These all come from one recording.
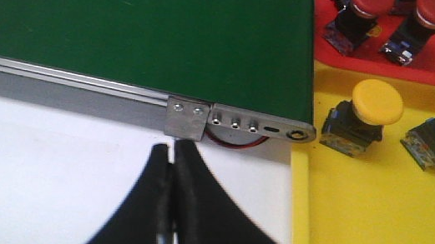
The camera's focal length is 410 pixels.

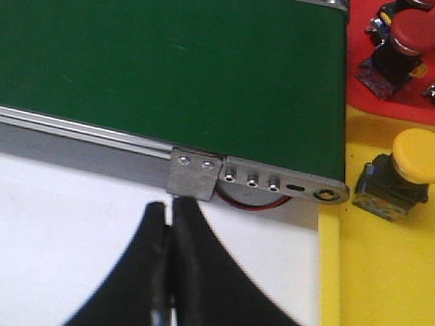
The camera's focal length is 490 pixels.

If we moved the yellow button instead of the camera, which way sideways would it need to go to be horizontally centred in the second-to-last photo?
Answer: left
